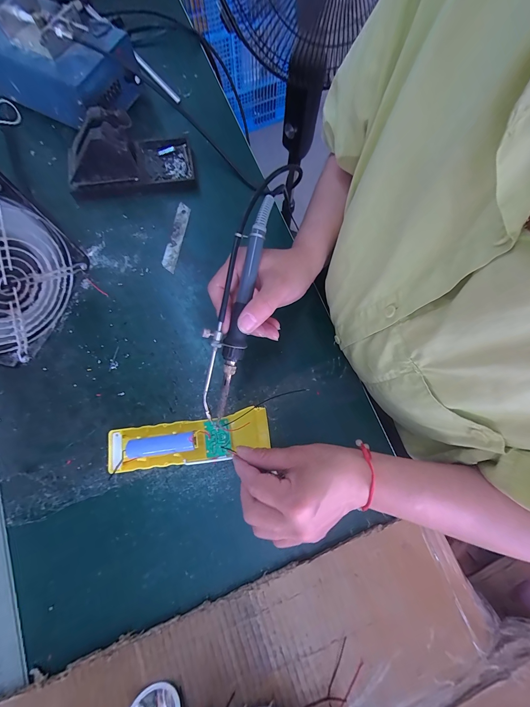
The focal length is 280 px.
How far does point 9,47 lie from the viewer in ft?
1.06

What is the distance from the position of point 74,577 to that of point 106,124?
1.550 ft

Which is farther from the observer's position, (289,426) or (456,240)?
(289,426)

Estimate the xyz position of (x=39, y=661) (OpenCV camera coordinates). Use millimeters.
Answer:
(-201, 275, 245)

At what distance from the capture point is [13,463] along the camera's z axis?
0.28 metres

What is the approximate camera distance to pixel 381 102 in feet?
0.71

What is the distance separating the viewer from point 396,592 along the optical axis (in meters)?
0.27

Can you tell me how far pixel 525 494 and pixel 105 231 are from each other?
485 millimetres

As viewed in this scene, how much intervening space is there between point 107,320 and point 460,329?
345 mm

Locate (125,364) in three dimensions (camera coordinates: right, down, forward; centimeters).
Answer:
(-16.0, 1.3, 31.5)

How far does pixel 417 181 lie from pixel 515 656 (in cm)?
42.2

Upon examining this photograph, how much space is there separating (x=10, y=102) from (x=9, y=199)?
1.015 feet

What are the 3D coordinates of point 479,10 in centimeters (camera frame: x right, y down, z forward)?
(11.1, -17.8, 14.3)

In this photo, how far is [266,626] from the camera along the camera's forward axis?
9.96 inches

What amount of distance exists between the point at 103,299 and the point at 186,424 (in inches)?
7.29

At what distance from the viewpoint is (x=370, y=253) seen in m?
0.23

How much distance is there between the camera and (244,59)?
3.647 feet

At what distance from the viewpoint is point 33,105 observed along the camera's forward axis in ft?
1.23

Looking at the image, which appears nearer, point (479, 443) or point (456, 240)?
point (456, 240)

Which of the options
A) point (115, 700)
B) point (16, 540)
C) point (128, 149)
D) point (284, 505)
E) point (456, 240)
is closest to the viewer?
point (456, 240)

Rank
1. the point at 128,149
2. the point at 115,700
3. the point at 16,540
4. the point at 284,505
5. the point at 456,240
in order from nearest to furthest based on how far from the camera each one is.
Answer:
the point at 456,240
the point at 284,505
the point at 115,700
the point at 16,540
the point at 128,149

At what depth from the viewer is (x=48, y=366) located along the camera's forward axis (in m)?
0.31
